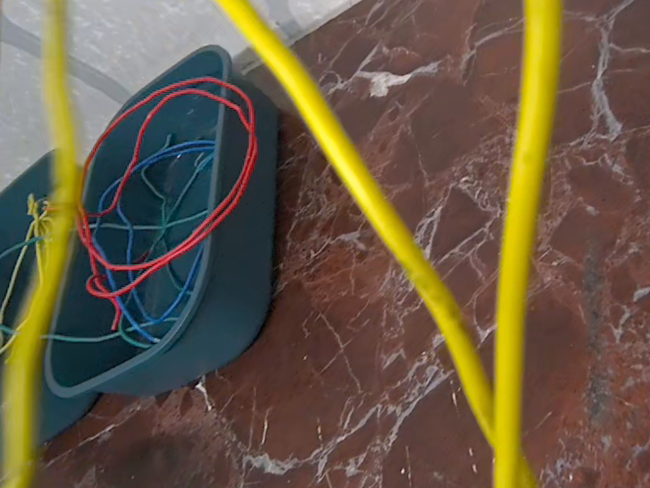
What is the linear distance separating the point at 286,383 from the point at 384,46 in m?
0.247

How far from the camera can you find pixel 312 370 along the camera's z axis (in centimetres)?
41.0

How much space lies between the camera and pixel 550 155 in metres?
0.331

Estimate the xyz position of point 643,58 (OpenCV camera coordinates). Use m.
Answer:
(0.179, -0.099, 0.306)

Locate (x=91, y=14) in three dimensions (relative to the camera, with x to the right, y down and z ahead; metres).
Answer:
(-0.203, -0.200, 0.630)

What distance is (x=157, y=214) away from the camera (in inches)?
23.35

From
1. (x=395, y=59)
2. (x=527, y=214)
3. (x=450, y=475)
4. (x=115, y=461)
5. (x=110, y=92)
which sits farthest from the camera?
(x=110, y=92)

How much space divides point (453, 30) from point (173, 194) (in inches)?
11.59

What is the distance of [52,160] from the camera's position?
0.666 meters

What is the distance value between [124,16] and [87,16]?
3.1 cm

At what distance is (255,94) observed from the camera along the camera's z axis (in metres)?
0.510

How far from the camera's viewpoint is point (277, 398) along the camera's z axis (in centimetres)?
42.4

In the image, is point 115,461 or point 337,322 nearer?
point 337,322

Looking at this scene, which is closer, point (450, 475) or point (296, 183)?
point (450, 475)

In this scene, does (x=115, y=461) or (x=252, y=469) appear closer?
(x=252, y=469)

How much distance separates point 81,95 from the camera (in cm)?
72.0

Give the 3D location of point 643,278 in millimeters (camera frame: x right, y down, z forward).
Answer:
(154, 17, 268)

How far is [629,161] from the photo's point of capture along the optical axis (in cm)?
29.4

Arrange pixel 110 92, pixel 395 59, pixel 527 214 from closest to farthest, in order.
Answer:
pixel 527 214, pixel 395 59, pixel 110 92

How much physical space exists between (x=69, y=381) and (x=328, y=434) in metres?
0.201

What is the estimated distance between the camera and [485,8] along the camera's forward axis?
414mm

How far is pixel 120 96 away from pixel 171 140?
0.501ft

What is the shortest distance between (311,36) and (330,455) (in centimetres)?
34.2
